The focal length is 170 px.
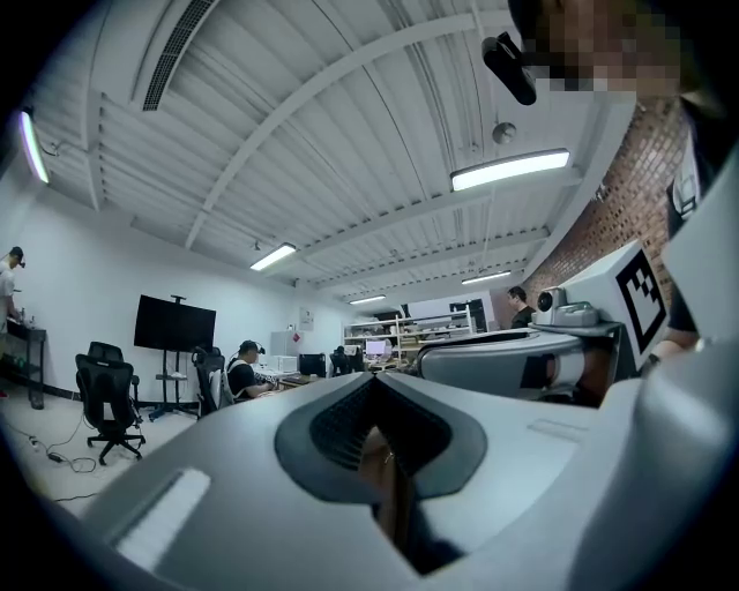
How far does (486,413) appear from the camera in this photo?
5.4 centimetres

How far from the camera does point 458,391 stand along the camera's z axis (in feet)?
0.239

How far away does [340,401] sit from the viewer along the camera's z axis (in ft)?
0.241

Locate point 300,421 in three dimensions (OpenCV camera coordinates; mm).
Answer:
(-28, 53, 55)

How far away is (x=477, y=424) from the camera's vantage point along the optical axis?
50 millimetres

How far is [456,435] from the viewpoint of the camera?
4.7 centimetres

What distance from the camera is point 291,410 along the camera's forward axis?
0.061 meters

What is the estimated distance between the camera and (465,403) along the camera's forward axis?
0.207ft

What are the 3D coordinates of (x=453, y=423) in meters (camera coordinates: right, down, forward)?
(0.031, 0.052, 0.053)

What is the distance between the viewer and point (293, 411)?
61mm

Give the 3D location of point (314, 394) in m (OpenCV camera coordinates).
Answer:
(-0.028, 0.052, 0.075)

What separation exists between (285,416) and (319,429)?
15mm

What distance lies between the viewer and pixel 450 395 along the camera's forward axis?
0.235ft
